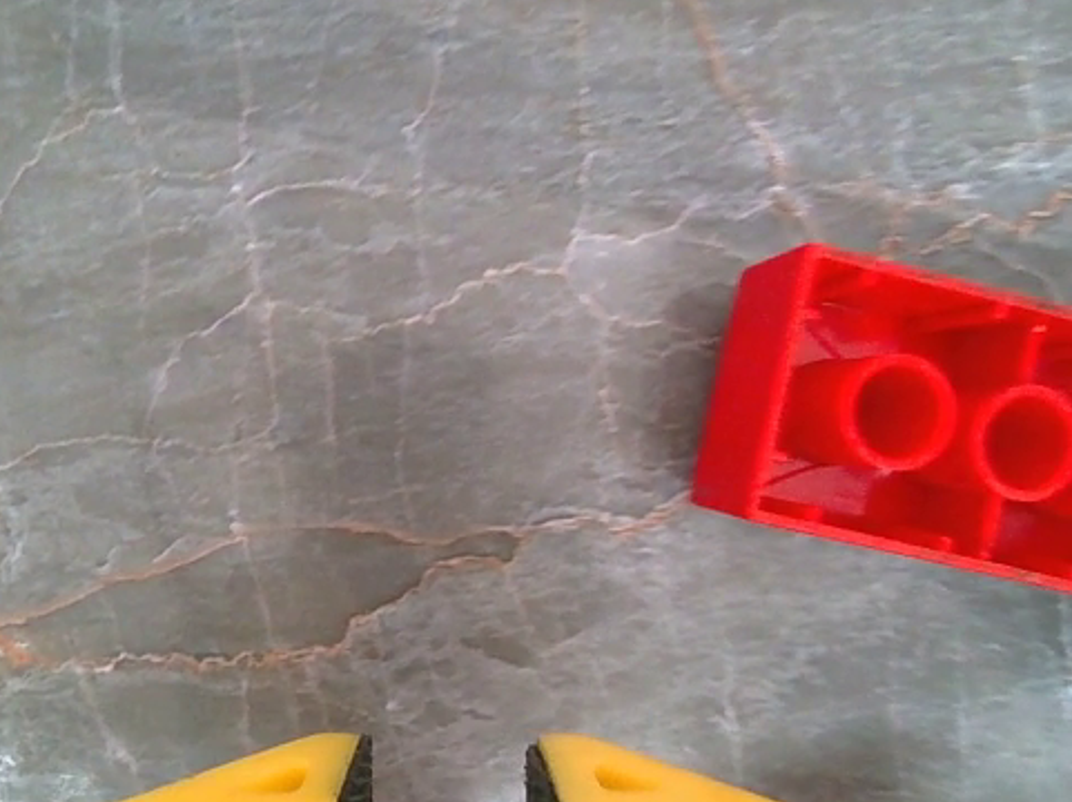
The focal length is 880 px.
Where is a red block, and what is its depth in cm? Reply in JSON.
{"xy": [910, 413], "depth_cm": 10.2}
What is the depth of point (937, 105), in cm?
12.0
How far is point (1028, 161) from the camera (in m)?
0.121
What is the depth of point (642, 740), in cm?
12.1
